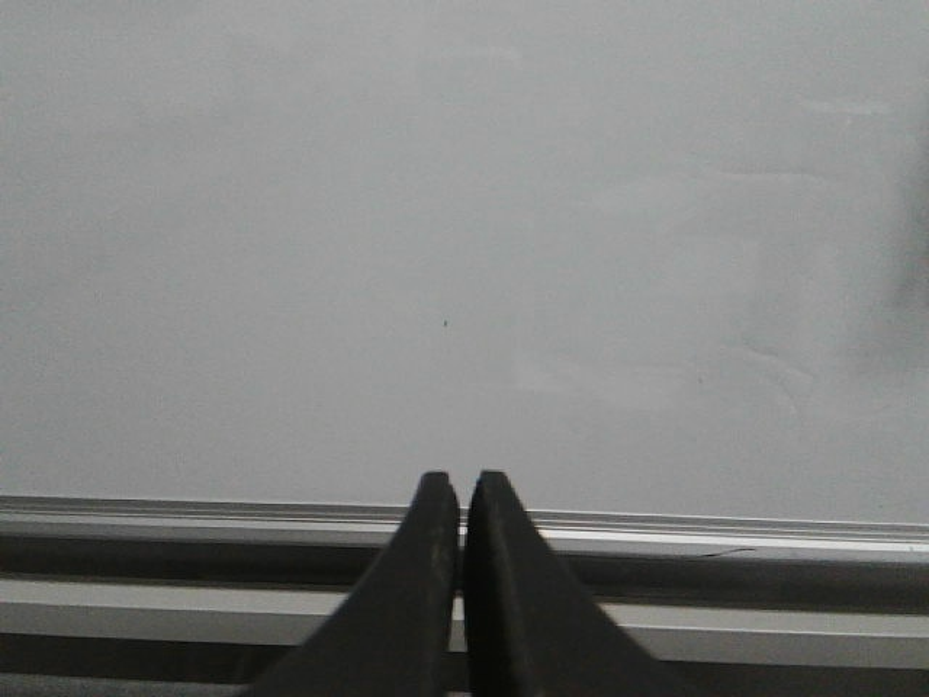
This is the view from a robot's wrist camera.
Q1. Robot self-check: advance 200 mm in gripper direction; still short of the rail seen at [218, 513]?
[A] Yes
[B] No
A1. B

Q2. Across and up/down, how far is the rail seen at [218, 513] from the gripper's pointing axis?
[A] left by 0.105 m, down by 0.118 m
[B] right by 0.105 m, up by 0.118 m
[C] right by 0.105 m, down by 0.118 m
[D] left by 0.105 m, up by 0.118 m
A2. A

